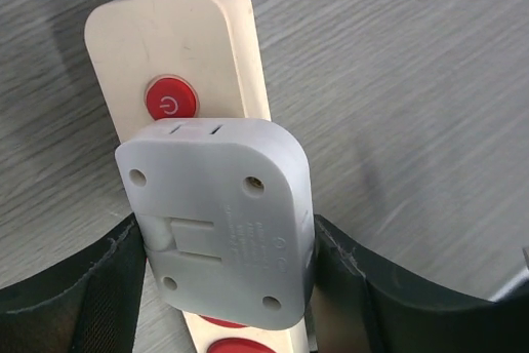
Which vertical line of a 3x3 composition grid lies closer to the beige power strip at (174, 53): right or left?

left

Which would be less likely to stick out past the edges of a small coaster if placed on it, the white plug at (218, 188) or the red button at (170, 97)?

the red button

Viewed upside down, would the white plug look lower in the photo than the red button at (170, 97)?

no

